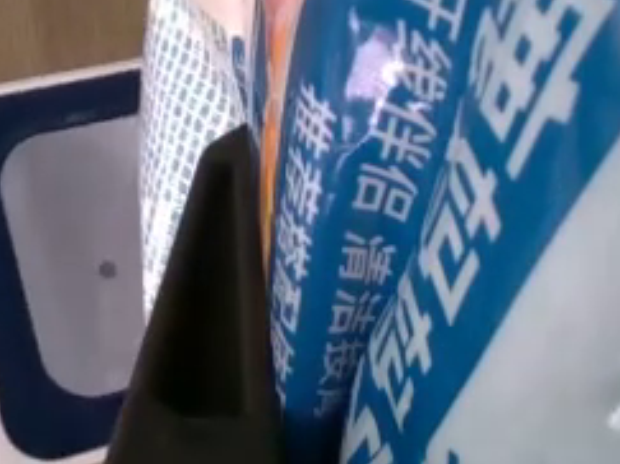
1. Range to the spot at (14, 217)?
Its depth is about 17.1 centimeters.
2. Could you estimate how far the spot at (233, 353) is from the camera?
Its depth is about 8.6 centimeters.
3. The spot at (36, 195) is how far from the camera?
Roughly 17.4 centimeters.
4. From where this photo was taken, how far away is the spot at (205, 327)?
I'd estimate 8.8 centimeters.
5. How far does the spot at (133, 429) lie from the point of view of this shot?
That's 7.8 centimeters.
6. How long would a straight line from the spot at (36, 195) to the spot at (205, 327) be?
I'd say 10.0 centimeters.
